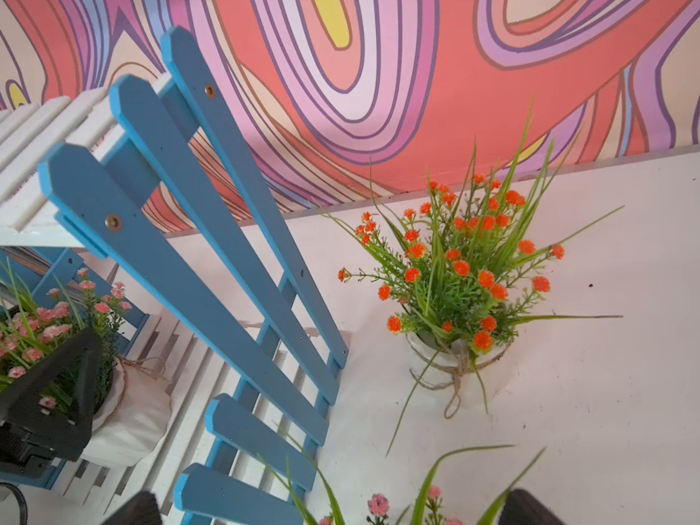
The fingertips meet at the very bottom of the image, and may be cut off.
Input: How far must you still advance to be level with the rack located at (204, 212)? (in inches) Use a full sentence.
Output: Moving straight along its axis, the tool tip reaches the level of the rack located at (204, 212) after 4.7 inches.
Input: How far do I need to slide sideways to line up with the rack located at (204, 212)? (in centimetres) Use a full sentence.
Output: In the left-right direction, the rack located at (204, 212) is displaced from the claw by 6.7 centimetres to the left.
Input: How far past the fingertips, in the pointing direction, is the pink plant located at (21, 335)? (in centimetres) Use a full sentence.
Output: The approach depth from the fingertips to the pink plant located at (21, 335) is about 16.4 centimetres.
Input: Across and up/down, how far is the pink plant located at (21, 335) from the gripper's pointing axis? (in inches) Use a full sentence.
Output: The alignment correction needed for the pink plant located at (21, 335) in the gripper frame is 9.2 inches to the left and 2.0 inches down.
